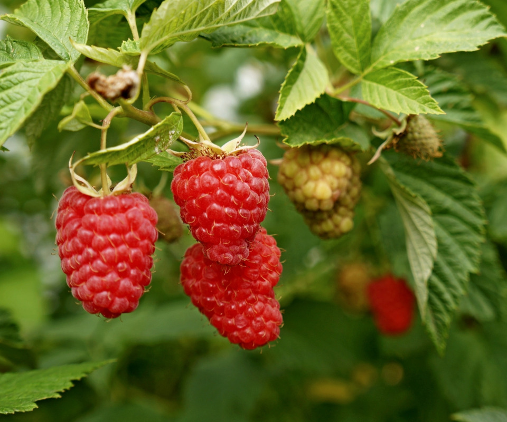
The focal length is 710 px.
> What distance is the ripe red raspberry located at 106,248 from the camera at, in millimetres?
132
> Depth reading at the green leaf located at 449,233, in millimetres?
169
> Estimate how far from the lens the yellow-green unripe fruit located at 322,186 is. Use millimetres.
155
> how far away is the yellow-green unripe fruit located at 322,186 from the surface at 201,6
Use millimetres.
47
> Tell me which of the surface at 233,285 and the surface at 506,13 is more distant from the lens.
surface at 506,13
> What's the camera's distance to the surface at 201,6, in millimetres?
134
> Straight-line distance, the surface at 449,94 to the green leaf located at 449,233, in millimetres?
36
